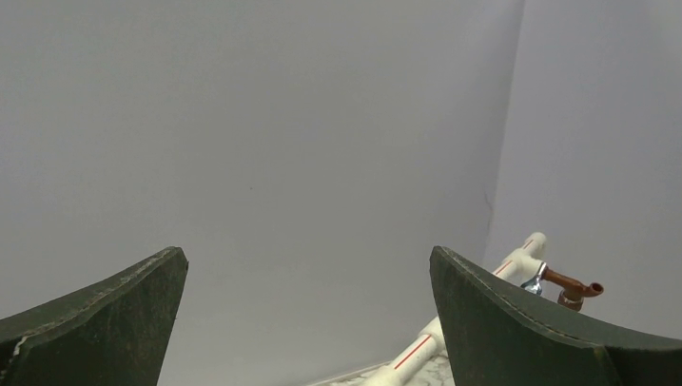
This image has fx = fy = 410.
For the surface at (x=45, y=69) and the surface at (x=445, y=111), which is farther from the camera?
the surface at (x=445, y=111)
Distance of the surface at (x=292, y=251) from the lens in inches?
32.2 inches
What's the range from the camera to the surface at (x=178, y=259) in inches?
5.4 inches
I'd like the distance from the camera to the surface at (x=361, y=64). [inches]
30.2 inches
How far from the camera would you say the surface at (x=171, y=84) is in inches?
24.8 inches
